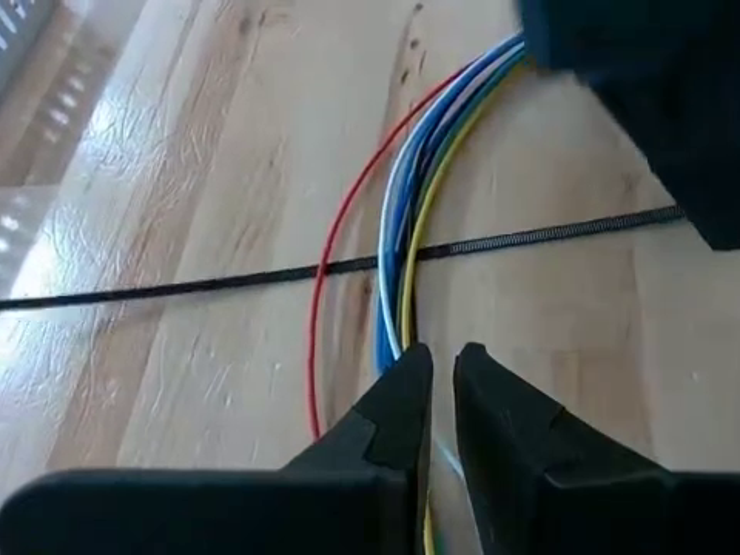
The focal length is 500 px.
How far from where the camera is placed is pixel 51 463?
0.186 m

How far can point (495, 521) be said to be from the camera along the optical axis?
0.073 metres

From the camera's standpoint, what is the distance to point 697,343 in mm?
143

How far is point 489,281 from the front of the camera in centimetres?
17.0

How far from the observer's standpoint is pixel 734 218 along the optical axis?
134 mm

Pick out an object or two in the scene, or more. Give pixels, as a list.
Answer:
- cables (404, 232)

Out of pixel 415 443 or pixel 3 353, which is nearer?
pixel 415 443

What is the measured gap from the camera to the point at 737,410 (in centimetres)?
13.2

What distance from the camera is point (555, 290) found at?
0.532 feet

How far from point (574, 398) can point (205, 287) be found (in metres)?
0.142

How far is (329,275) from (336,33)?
13.7 centimetres

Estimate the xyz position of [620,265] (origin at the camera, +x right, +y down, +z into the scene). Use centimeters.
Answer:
(8.2, -0.4, 16.0)

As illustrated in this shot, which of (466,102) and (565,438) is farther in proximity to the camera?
(466,102)

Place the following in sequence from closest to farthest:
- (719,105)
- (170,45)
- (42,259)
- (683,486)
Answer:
(683,486) → (719,105) → (42,259) → (170,45)

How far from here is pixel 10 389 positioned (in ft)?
0.679

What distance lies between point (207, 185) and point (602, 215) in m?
0.165

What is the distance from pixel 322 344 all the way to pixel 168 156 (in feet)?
0.434

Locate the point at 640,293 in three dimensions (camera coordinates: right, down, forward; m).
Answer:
(0.086, 0.005, 0.154)
